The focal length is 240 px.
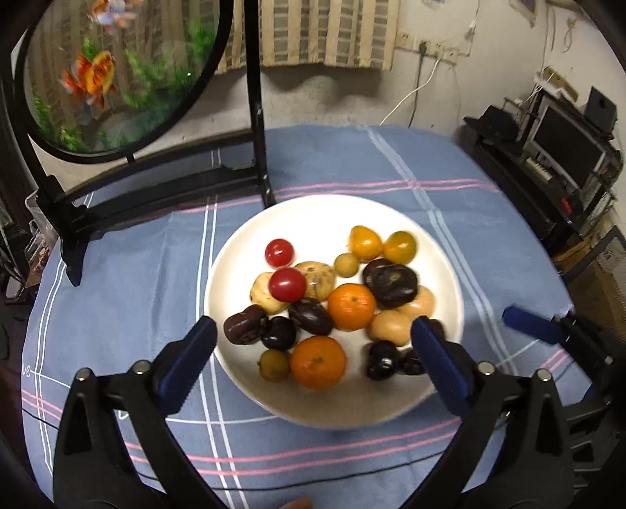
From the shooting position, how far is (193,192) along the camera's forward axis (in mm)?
294

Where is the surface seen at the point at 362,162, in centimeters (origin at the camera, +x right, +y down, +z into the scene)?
(8.2, -14.2, 37.5)

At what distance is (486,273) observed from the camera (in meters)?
0.254

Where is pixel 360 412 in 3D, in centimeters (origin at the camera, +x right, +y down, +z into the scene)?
(3.9, 13.2, 15.8)

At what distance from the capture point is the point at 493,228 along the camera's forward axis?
0.297 meters

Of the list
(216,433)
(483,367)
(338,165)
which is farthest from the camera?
(338,165)

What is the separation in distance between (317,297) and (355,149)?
0.981 ft

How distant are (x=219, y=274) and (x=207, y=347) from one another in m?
0.140

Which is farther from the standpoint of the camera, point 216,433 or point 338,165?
point 338,165

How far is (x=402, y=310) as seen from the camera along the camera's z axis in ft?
0.688

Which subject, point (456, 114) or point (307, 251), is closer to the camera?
point (307, 251)

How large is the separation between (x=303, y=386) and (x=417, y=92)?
1.116 meters

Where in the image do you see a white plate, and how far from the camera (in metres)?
[333,213], 0.291 metres

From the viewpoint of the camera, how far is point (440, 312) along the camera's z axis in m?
0.219

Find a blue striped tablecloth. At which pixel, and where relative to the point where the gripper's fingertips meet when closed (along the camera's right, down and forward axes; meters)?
[117,274], offset (-0.263, 0.000, 0.113)

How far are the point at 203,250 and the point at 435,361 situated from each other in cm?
27.5

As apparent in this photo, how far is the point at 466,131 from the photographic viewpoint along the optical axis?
97.4 centimetres

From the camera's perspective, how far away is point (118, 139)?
0.196m

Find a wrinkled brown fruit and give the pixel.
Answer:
(246,325)

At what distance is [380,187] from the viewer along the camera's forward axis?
0.339m

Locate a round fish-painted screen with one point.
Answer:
(117, 78)
